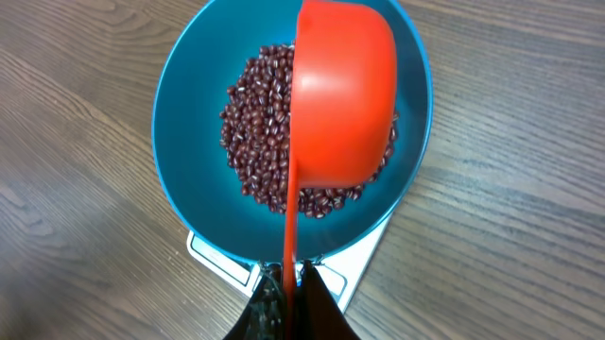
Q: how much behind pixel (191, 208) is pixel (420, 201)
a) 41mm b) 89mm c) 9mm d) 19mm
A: a
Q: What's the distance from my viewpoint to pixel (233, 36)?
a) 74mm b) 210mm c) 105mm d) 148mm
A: b
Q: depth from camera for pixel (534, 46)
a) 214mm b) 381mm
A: a
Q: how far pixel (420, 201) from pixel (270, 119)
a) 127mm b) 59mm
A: a
